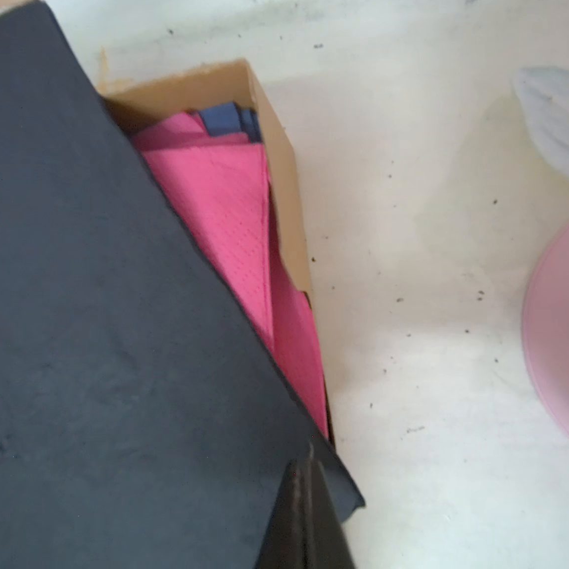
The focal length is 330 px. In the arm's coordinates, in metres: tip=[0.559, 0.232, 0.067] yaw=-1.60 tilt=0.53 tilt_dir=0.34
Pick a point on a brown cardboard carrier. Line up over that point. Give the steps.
Brown cardboard carrier: at (208, 86)
Where the gripper would land: (330, 412)
Error right in the picture: about -0.030 m
Error up in the picture: about 0.107 m
Picture right, in the arm's axes = (cos(yaw), sin(yaw)) = (cos(-1.60), sin(-1.60)) = (-0.029, -1.000)
Picture up, in the arm's axes = (-sin(yaw), cos(yaw)) = (1.000, -0.029)
Move = error right * picture right + error up * picture up = -0.030 * (-0.029, -1.000) + 0.107 * (1.000, -0.029) = (0.108, 0.027) m
Goal = tip + move = (0.559, 0.232) + (0.108, 0.027) = (0.667, 0.259) m
Length of the move = sqrt(0.108^2 + 0.027^2) = 0.111 m
Lined up to begin with (within 0.02 m)? 0.111 >= 0.02, so no
